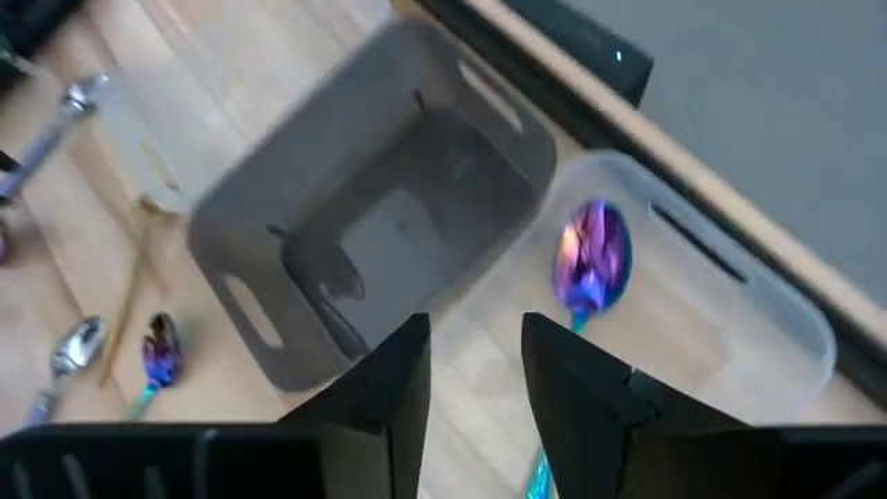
- camera to the purple-bowled teal spoon at pixel <593, 261> distance pls
Give it in cm. Roughly is fine.
- The camera depth at the purple-bowled teal spoon at pixel <593, 261> is 25 cm.
- what is distance of the dark grey plastic bin at pixel <374, 237> to the camera
Give it in cm. Roughly is fine.
- Looking through the camera, the dark grey plastic bin at pixel <374, 237> is about 33 cm away.
- How about the dark grey plastic bin at pixel <374, 237>, does it exceed 9 cm across?
- yes
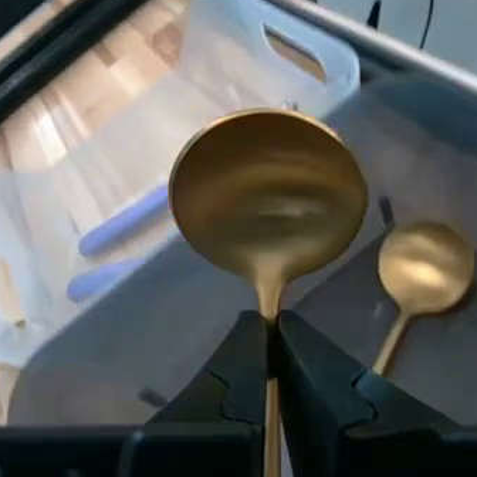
- camera to the gold spoon at pixel <266, 190> distance pls
Give it in cm. Roughly is fine.
- The camera depth at the gold spoon at pixel <266, 190> is 11 cm.
- How about the gold spoon at pixel <266, 190>, does it exceed 2 cm across?
- yes
